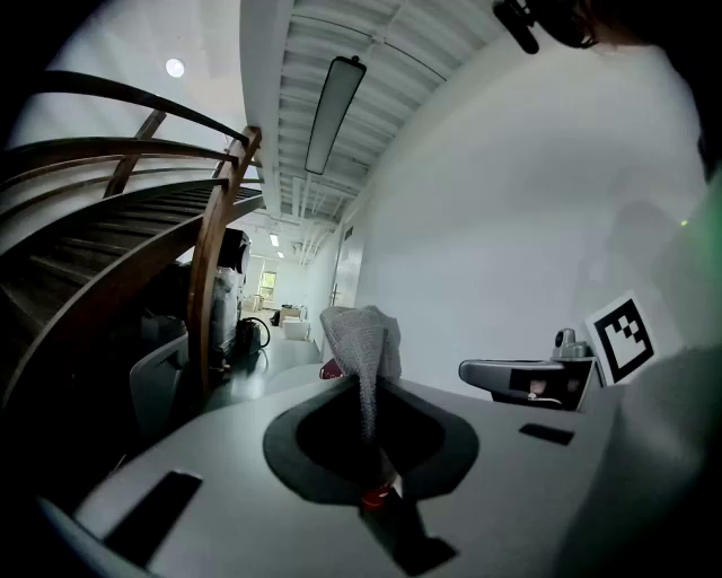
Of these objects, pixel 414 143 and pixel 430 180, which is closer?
pixel 430 180

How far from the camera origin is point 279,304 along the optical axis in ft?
15.467

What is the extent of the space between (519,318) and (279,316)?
17.251ft

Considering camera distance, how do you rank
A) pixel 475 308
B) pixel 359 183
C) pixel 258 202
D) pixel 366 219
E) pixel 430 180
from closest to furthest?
pixel 475 308 < pixel 430 180 < pixel 366 219 < pixel 359 183 < pixel 258 202

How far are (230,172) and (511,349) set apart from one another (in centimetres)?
193.7

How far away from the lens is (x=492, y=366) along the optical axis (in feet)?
0.459

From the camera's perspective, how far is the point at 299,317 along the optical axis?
15.597 ft

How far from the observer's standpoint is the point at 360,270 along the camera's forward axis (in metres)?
1.476

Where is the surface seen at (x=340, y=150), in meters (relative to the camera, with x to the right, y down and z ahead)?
(-0.263, -1.561, 1.569)

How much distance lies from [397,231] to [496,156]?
0.664 metres

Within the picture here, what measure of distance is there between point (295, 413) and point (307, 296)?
5096mm

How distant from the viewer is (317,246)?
4177mm

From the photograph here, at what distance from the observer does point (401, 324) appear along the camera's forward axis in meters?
0.845

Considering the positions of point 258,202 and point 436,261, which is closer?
point 436,261

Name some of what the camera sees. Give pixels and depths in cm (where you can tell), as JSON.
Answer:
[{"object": "wooden rail", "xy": [211, 261], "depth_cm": 99.9}, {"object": "grey knit cloth", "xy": [362, 336]}]

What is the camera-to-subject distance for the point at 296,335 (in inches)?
152.76

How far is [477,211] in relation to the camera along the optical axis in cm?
51.8

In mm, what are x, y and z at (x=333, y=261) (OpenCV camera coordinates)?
(-477, -467, 2616)
